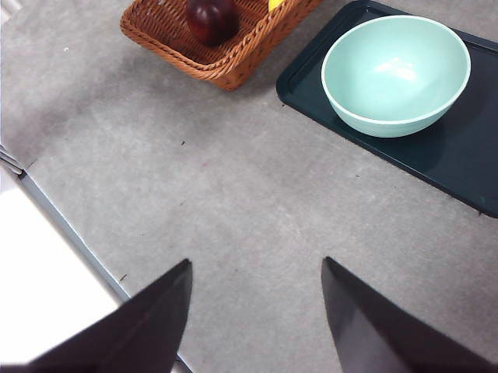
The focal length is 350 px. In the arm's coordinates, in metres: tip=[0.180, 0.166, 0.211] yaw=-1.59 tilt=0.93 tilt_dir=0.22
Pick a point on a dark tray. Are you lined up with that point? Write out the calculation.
Dark tray: pixel (467, 155)
Where the gripper would land if lowered vertically: (325, 336)
Error right in the image: about 0.137 m
Error up in the image: about 0.144 m
Image right, in the arm's axes = (cos(yaw), sin(yaw)) = (cos(-1.59), sin(-1.59)) = (-0.019, -1.000)
Image up, in the arm's axes = (-sin(yaw), cos(yaw)) = (1.000, -0.019)
Move = error right * image right + error up * image up = 0.137 * (-0.019, -1.000) + 0.144 * (1.000, -0.019) = (0.141, -0.140) m
New position = tip + move = (0.180, 0.166) + (0.141, -0.140) = (0.321, 0.026) m
Distance to move = sqrt(0.141^2 + (-0.140)^2) = 0.199 m
Lined up (within 0.02 m)? 0.199 >= 0.02, so no
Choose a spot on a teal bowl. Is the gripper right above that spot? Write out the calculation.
Teal bowl: pixel (395, 74)
Where the gripper would land if lowered vertically: (325, 336)
Error right in the image: about 0.095 m
Error up in the image: about 0.243 m
Image right, in the arm's axes = (cos(yaw), sin(yaw)) = (cos(-1.59), sin(-1.59)) = (-0.019, -1.000)
Image up, in the arm's axes = (-sin(yaw), cos(yaw)) = (1.000, -0.019)
Move = error right * image right + error up * image up = 0.095 * (-0.019, -1.000) + 0.243 * (1.000, -0.019) = (0.241, -0.100) m
New position = tip + move = (0.180, 0.166) + (0.241, -0.100) = (0.421, 0.066) m
Distance to move = sqrt(0.241^2 + (-0.100)^2) = 0.261 m
Lined up (within 0.02 m)? 0.261 >= 0.02, so no
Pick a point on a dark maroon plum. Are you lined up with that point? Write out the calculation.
Dark maroon plum: pixel (211, 19)
Where the gripper would land if lowered vertically: (325, 336)
Error right in the image: about -0.090 m
Error up in the image: about 0.330 m
Image right, in the arm's axes = (cos(yaw), sin(yaw)) = (cos(-1.59), sin(-1.59)) = (-0.019, -1.000)
Image up, in the arm's axes = (-sin(yaw), cos(yaw)) = (1.000, -0.019)
Move = error right * image right + error up * image up = -0.090 * (-0.019, -1.000) + 0.330 * (1.000, -0.019) = (0.332, 0.084) m
New position = tip + move = (0.180, 0.166) + (0.332, 0.084) = (0.512, 0.250) m
Distance to move = sqrt(0.332^2 + 0.084^2) = 0.342 m
Lined up (within 0.02 m)? 0.342 >= 0.02, so no
